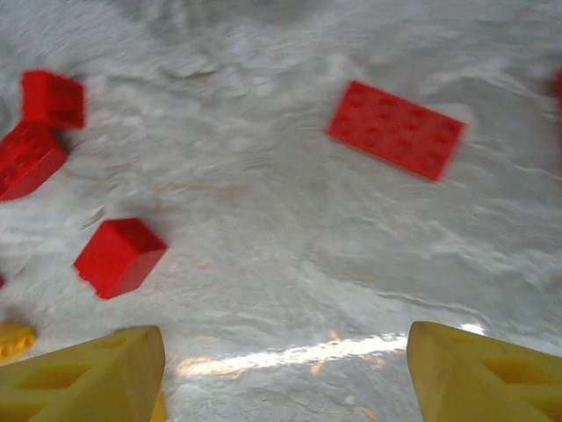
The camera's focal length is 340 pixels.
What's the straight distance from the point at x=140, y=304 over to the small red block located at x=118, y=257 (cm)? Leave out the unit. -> 5.0
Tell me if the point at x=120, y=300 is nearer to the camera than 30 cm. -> Yep.
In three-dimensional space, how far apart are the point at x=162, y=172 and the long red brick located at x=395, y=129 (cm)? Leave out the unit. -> 14.8
